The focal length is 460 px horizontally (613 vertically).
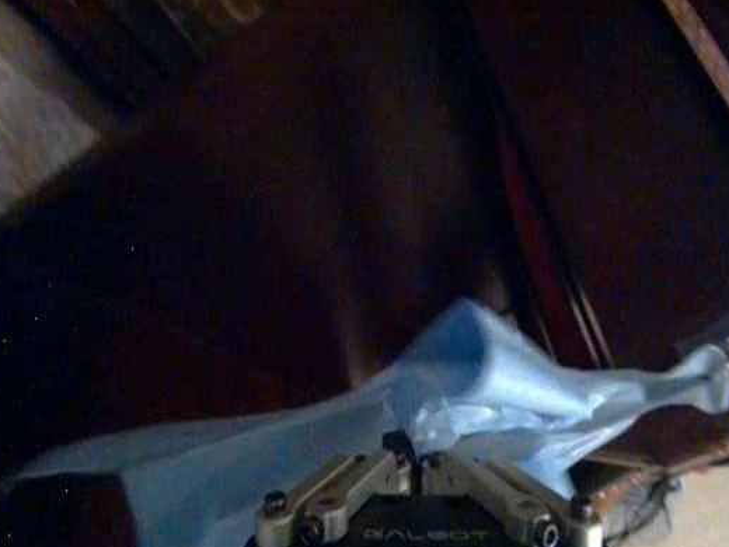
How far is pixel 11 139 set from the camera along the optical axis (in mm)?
741

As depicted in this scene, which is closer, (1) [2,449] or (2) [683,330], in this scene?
(2) [683,330]

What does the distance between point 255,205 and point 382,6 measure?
8.00 inches

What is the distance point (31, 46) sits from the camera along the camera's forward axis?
830 millimetres

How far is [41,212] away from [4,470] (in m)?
0.227

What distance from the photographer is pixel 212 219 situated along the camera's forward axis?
0.513 m

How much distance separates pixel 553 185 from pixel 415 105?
16.5 centimetres

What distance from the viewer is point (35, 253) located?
56.9 cm

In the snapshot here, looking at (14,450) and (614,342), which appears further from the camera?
(14,450)

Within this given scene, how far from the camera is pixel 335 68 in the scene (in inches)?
18.73

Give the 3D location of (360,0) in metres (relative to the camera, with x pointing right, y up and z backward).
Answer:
(-0.003, 0.208, -0.470)

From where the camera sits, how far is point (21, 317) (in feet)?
1.794

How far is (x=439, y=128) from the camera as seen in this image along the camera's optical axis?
0.460 meters

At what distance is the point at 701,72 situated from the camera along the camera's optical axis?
1.051 feet

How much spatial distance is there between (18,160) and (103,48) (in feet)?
0.716

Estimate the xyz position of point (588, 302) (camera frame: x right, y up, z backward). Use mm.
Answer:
(159, -15, -316)

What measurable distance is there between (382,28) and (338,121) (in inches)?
3.18

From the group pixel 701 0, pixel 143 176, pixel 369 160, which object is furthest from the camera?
pixel 143 176

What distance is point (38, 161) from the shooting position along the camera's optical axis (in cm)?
76.8

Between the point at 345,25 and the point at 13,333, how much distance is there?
18.08 inches

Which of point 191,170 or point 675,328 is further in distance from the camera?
point 191,170

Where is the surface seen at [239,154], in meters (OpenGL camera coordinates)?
(-0.136, 0.096, -0.504)

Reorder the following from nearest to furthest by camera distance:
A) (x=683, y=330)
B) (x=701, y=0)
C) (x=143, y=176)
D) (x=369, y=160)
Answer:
(x=683, y=330) → (x=701, y=0) → (x=369, y=160) → (x=143, y=176)
